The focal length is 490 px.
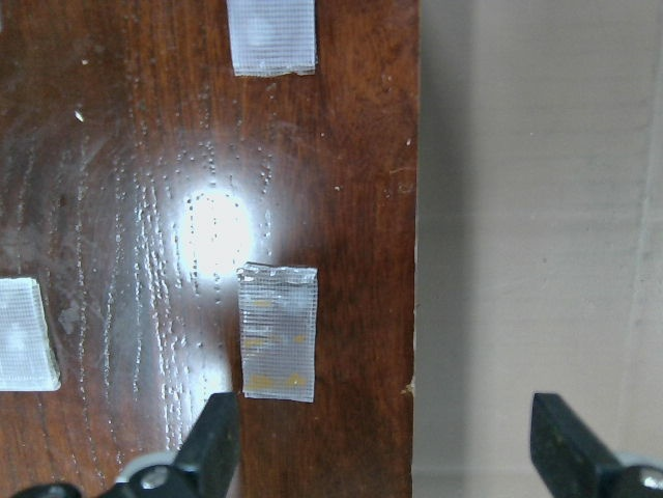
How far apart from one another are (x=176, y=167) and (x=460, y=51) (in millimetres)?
258

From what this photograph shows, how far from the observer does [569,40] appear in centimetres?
36.0

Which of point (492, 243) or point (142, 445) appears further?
point (492, 243)

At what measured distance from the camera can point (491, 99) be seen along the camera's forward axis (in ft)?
1.22

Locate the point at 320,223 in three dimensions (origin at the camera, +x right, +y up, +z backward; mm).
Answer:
(-8, 10, -196)

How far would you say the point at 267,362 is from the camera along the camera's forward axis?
0.21m

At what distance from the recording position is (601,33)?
35.8cm

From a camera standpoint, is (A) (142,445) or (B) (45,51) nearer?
(B) (45,51)

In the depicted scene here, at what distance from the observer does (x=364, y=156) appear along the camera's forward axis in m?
0.19

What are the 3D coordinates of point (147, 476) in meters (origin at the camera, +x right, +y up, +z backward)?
(-0.038, -0.045, -0.095)

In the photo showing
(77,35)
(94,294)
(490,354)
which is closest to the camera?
(77,35)

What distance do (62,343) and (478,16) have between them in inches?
13.43

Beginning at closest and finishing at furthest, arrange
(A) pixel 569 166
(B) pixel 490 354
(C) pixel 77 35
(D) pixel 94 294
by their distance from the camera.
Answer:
(C) pixel 77 35, (D) pixel 94 294, (A) pixel 569 166, (B) pixel 490 354

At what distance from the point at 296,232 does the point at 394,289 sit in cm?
4.6

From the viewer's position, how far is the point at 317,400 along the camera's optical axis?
0.21 metres

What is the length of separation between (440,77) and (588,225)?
0.555 feet

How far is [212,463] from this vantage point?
0.359ft

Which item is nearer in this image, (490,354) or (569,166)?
(569,166)

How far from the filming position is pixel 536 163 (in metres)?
0.38

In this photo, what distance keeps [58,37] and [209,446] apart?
0.17 metres

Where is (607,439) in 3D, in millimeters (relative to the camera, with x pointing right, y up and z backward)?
(243, -174, -439)

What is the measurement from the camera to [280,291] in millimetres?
201

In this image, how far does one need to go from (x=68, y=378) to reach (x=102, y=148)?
0.335 ft
